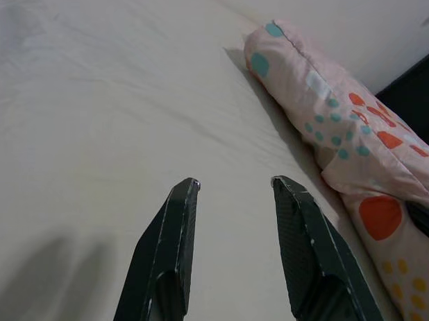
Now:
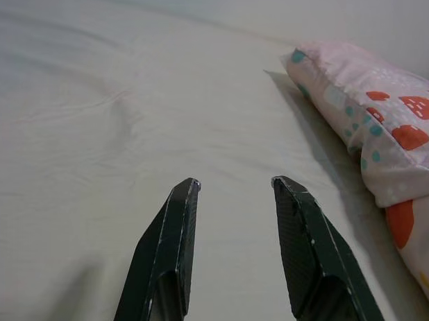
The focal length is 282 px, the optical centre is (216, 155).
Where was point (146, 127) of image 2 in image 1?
[42, 45]
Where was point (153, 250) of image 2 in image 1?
on the gripper
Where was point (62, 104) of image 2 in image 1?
out of view
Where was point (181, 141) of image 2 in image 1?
[83, 69]
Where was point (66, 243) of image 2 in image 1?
out of view
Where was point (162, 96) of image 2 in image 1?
[73, 19]
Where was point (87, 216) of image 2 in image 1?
out of view
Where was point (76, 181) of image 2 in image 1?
out of view
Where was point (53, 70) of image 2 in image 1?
out of view
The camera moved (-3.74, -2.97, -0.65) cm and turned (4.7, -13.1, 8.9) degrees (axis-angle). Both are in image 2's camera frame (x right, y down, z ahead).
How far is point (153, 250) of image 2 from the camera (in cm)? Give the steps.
Same point in image 1: it moves with the camera, so can't triangulate
Estimated depth ≈ 7.1 cm
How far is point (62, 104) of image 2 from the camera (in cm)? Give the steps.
Same point in image 1: out of view, so can't triangulate
Estimated depth ≈ 32.9 cm
